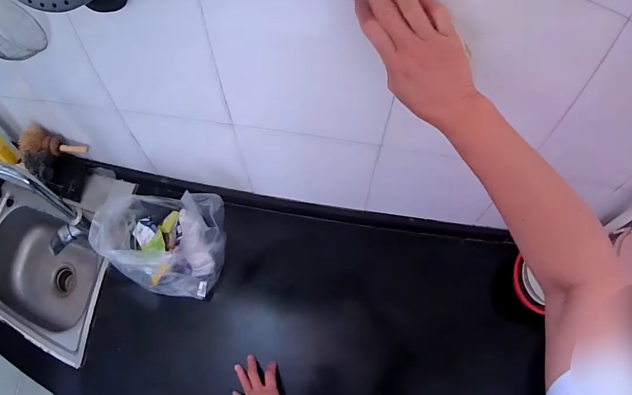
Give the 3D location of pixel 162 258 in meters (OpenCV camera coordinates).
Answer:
(-0.304, 0.126, 0.659)

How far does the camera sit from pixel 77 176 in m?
0.791

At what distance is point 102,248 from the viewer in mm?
636

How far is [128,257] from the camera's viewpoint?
25.15 inches

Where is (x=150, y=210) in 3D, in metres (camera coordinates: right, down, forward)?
(-0.376, 0.036, 0.754)

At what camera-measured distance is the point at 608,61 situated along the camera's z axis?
0.454 metres

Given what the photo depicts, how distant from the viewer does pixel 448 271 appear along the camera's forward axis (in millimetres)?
770

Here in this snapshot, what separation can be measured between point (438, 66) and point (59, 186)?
2.935 feet

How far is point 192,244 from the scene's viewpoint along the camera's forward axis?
68.2 cm

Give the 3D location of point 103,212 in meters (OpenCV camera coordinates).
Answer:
(-0.457, 0.042, 0.672)

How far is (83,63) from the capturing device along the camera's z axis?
1.683 ft

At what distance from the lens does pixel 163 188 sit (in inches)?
33.04

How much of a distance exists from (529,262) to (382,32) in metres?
0.262

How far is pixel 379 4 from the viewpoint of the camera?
0.964ft
